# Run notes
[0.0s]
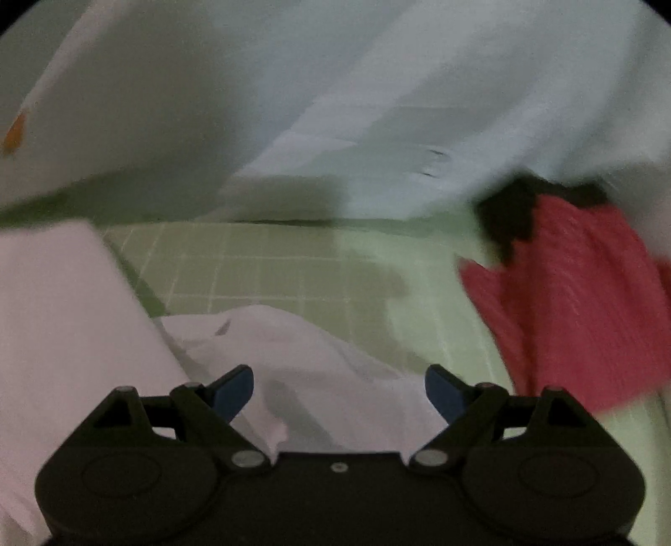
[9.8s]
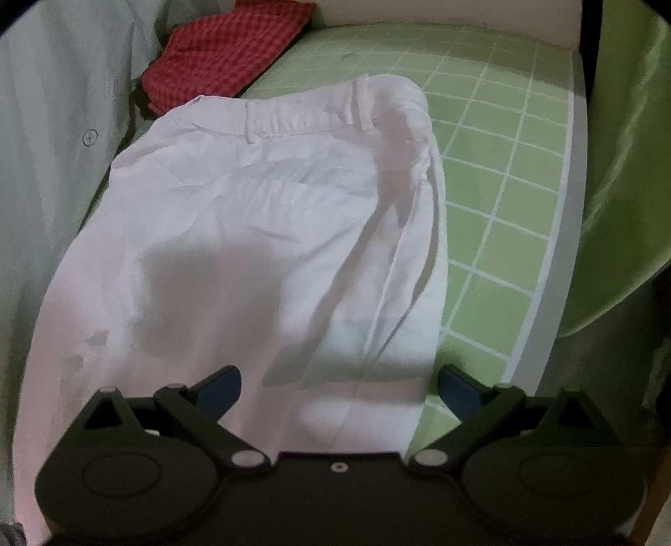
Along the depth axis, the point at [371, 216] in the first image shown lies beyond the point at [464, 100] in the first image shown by 99 millimeters.
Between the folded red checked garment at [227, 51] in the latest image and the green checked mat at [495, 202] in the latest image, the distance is 411 millimeters.
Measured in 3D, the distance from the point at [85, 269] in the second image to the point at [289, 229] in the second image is 304 millimeters.
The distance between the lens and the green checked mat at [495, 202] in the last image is 172 millimeters.
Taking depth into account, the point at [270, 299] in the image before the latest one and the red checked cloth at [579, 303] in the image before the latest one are 282 millimeters apart.
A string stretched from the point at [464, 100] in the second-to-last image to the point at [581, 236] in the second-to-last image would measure 186 millimeters.
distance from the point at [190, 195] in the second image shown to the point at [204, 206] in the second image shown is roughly 34 millimeters
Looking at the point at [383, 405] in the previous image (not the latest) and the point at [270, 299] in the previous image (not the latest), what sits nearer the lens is the point at [383, 405] in the previous image (not the latest).
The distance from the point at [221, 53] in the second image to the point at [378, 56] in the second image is 233 millimeters.
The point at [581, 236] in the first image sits 250 millimeters from the camera.
